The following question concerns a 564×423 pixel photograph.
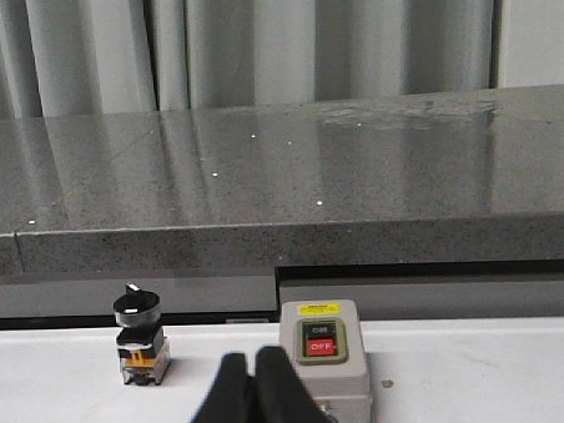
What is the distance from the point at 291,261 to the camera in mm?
518

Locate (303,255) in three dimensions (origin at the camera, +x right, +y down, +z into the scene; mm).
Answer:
(18, 37, 516)

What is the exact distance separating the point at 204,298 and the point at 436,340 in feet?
0.662

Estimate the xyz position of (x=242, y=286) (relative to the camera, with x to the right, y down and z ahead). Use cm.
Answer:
(-3.5, 6.7, 54.4)

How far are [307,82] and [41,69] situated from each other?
1.602 ft

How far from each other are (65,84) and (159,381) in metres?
0.837

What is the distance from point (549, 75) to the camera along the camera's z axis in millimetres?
1094

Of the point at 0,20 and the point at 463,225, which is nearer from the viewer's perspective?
the point at 463,225

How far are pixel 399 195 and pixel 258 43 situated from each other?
2.204ft

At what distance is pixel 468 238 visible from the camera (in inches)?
19.76

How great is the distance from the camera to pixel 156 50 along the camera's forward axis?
43.68 inches

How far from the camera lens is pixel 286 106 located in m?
1.075

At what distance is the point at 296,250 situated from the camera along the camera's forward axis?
51.5 centimetres

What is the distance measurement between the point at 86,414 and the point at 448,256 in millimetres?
306

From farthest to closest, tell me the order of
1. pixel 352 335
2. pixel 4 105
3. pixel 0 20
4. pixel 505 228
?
pixel 4 105, pixel 0 20, pixel 505 228, pixel 352 335

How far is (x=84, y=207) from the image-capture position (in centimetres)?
58.4

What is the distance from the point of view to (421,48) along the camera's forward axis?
3.685 ft

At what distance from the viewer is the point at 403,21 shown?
3.579 ft

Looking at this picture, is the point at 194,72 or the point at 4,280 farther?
the point at 194,72

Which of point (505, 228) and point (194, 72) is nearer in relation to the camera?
point (505, 228)

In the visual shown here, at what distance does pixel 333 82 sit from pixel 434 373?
0.796 metres

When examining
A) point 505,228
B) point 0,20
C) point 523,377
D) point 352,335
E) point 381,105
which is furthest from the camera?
point 0,20

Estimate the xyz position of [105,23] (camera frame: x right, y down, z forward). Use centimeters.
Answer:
(-31.3, -33.4, 108.9)
